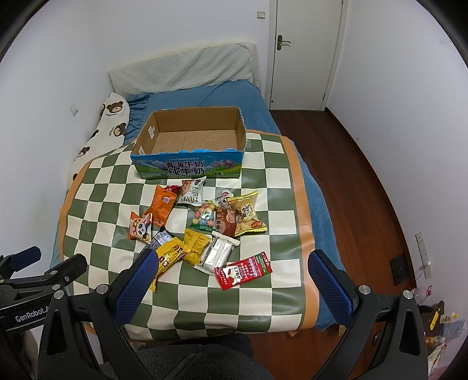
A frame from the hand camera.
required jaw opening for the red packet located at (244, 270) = 56 millimeters
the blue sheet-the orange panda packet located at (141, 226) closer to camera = the orange panda packet
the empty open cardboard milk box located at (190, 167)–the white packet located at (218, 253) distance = 255 millimeters
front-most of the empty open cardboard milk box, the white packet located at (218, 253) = the white packet
